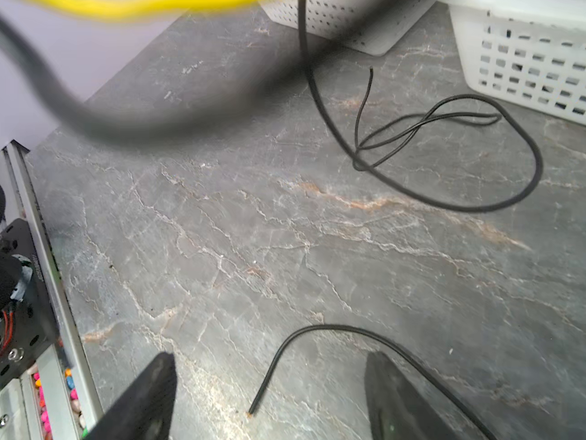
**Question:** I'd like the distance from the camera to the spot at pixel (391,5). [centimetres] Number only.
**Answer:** 26.6

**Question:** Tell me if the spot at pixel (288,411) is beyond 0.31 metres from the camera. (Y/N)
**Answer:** N

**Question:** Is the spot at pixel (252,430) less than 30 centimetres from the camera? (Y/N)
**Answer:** Y

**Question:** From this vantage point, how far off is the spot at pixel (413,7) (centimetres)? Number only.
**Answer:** 29.5

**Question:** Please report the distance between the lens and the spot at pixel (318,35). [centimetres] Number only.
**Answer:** 37.1

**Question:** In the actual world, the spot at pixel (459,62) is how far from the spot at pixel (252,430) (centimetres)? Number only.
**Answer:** 33.8

